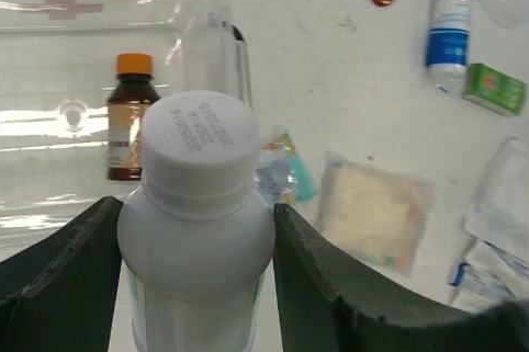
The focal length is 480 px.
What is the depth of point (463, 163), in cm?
47.2
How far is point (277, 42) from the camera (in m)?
0.432
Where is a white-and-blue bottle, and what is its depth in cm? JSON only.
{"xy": [450, 25], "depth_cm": 44.0}
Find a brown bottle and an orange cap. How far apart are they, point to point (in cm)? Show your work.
Brown bottle: at (133, 95), depth ~ 36.2 cm
Orange cap: at (133, 63), depth ~ 36.9 cm
Difference across the image ~ 2.6 cm
Depth difference = 36.9 - 36.2 = 0.7 cm
Distance = sqrt(difference across the image**2 + depth difference**2) = sqrt(2.6**2 + 0.7**2) = 2.7 cm
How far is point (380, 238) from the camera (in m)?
0.426
